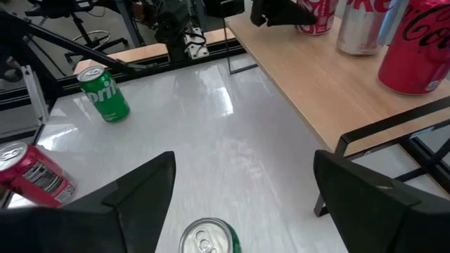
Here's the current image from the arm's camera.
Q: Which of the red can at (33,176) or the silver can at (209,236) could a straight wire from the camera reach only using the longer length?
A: the red can
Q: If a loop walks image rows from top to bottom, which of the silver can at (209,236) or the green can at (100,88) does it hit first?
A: the green can
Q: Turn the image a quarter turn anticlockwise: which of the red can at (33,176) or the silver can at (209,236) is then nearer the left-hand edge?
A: the red can
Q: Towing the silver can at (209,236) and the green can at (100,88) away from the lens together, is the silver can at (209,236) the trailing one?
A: yes
